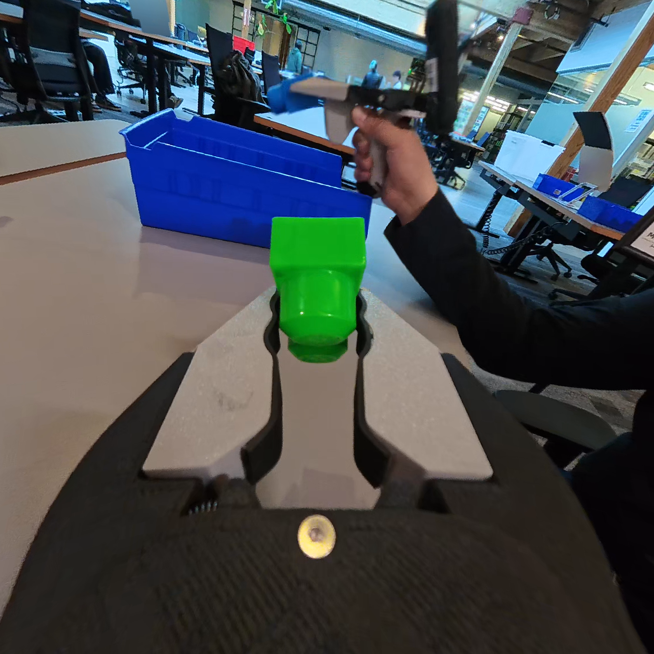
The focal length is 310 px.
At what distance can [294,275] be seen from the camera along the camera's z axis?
10.3 centimetres

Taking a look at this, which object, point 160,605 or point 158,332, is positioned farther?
point 158,332

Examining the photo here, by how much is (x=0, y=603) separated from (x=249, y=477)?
0.490 feet

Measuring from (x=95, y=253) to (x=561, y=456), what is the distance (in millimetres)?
765

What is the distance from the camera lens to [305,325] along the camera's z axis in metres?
0.099

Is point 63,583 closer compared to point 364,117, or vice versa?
point 63,583

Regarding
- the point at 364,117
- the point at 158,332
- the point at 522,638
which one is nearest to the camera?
the point at 522,638

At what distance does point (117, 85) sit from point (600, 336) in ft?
19.018

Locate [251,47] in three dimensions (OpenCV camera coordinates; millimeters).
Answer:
(-1099, -4056, 4380)

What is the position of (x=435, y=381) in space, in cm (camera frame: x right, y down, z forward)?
(2.9, 1.4, 8.5)

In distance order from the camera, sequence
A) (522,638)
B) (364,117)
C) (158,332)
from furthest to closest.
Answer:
(364,117) > (158,332) > (522,638)

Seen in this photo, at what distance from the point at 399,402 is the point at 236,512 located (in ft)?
0.143

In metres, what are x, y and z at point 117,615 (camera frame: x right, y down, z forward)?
(-0.028, 0.038, 0.042)

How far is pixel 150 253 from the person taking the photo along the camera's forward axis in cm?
33.9

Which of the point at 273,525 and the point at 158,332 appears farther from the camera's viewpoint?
the point at 158,332

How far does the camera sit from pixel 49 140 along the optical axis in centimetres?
50.1

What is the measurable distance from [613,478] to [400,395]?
1.380 ft

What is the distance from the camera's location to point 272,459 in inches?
3.05

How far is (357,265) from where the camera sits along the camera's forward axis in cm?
10.1

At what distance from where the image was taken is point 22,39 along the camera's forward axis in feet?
6.085

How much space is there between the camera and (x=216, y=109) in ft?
6.635

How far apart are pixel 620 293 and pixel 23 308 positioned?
264.1cm

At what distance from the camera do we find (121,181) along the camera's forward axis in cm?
45.6
